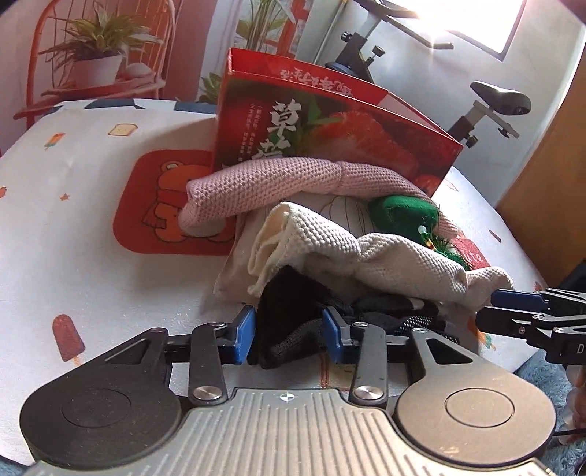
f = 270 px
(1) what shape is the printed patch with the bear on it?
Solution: It's a square with rounded corners.
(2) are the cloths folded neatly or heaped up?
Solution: heaped in a loose pile
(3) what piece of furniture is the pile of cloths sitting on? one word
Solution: table
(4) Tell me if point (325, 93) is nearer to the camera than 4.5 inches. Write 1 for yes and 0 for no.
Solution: 0
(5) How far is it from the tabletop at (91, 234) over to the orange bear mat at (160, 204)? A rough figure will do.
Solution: 3 inches
